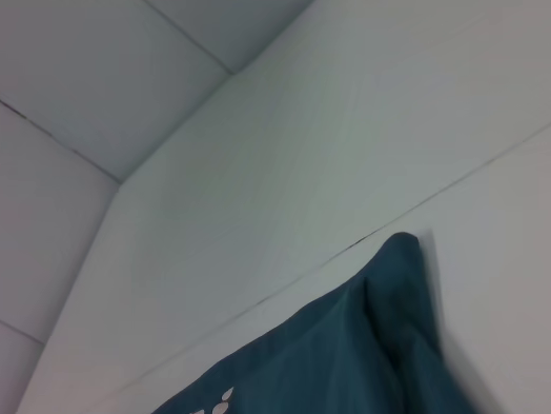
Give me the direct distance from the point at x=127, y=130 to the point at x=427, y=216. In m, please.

0.809

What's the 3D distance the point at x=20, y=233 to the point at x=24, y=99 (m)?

0.234

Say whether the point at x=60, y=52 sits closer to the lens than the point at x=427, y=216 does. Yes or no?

No

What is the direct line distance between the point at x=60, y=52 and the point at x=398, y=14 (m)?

0.600

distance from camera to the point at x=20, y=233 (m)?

1.059

